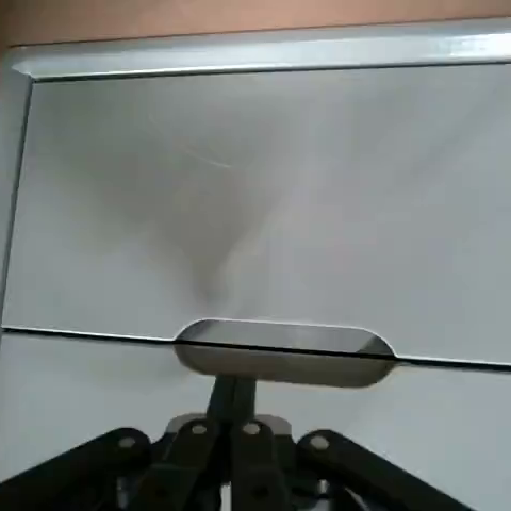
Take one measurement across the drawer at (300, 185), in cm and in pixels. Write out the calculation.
Real size: about 13.2 cm
Edges: (300, 71), (300, 324)
Apparent size = 324 - 71 = 253 px
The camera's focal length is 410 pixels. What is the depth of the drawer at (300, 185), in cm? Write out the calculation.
Distance = focal length * real size / apparent size = 410 * 13.2 / 253 = 21.4 cm
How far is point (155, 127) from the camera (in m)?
0.23
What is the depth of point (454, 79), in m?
0.20
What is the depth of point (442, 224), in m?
0.20
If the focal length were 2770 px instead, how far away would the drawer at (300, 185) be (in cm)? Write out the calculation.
Distance = focal length * real size / apparent size = 2770 * 13.2 / 253 = 144.5 cm
